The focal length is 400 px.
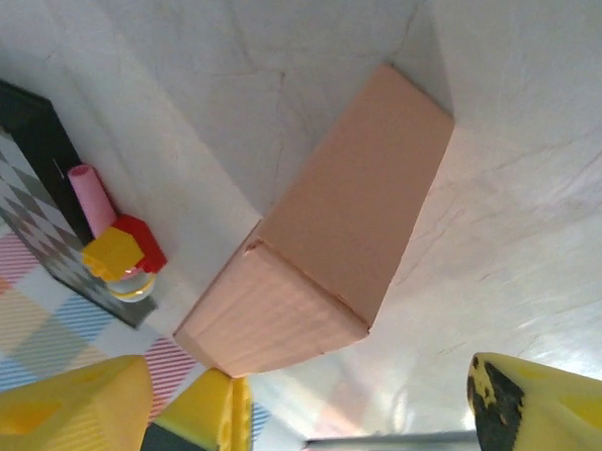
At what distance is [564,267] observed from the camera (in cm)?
18.5

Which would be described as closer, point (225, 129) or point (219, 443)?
point (219, 443)

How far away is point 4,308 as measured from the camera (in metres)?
0.693

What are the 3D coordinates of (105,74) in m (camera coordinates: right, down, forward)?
(-0.129, -0.100, 0.262)

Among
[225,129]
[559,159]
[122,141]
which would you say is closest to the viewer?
[559,159]

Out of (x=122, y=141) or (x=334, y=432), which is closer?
(x=122, y=141)

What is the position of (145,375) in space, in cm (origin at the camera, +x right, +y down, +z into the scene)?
(-3.6, 3.5, 9.3)

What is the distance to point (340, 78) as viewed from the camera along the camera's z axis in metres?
0.176

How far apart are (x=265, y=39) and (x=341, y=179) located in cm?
9.7

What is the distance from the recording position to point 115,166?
346 millimetres

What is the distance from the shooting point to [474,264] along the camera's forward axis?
212mm

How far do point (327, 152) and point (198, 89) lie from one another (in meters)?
0.135

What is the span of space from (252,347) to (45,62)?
0.885 feet

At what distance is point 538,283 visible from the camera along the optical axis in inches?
7.86

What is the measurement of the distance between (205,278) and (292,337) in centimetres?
30.4

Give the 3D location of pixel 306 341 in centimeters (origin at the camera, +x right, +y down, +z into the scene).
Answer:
(0.2, 3.8, 12.9)

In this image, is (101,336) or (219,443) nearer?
(219,443)

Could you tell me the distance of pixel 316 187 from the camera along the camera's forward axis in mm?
117

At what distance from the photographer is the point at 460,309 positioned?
0.245 metres

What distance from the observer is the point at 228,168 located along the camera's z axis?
0.265 metres

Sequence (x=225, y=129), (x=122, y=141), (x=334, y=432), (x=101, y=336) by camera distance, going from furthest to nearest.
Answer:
(x=101, y=336) > (x=334, y=432) > (x=122, y=141) > (x=225, y=129)

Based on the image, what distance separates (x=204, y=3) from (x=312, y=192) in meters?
0.127

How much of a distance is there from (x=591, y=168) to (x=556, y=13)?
0.060 m
